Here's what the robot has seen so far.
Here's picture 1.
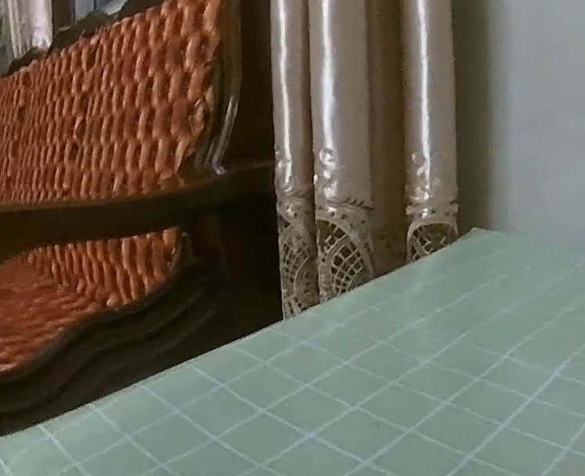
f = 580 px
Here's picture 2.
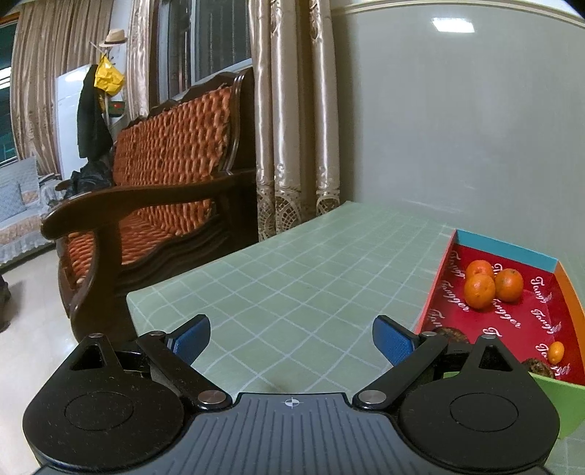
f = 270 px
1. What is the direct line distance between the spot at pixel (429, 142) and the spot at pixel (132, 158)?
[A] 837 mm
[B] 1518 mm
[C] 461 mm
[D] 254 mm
[B] 1518 mm
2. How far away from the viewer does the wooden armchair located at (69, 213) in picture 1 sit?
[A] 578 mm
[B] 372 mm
[A] 578 mm
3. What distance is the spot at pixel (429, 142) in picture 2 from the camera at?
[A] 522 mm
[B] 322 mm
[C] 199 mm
[A] 522 mm
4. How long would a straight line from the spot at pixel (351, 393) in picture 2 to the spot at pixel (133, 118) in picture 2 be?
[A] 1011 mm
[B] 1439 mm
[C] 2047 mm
[C] 2047 mm
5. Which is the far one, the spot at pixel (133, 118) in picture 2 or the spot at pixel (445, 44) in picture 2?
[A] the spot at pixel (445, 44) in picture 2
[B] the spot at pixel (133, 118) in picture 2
[B] the spot at pixel (133, 118) in picture 2
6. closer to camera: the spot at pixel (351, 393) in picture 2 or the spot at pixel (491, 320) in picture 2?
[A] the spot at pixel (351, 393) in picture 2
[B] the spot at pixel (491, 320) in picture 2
[A] the spot at pixel (351, 393) in picture 2
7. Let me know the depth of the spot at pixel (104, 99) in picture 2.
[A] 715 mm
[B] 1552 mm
[B] 1552 mm
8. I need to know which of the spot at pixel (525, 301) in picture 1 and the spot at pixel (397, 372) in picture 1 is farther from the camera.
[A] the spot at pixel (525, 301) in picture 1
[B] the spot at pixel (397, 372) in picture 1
[A] the spot at pixel (525, 301) in picture 1
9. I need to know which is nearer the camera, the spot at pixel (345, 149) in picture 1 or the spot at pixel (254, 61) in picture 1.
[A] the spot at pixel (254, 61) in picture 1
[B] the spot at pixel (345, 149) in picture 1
[B] the spot at pixel (345, 149) in picture 1
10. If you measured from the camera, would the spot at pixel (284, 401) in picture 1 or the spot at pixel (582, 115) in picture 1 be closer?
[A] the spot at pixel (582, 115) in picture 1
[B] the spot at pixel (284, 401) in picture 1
[B] the spot at pixel (284, 401) in picture 1
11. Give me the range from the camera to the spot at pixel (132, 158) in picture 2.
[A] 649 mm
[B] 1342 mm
[B] 1342 mm
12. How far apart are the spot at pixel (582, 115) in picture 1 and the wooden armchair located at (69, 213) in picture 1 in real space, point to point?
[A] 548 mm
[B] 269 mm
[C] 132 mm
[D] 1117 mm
[A] 548 mm
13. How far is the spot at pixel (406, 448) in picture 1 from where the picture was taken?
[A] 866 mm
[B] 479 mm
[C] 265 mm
[C] 265 mm
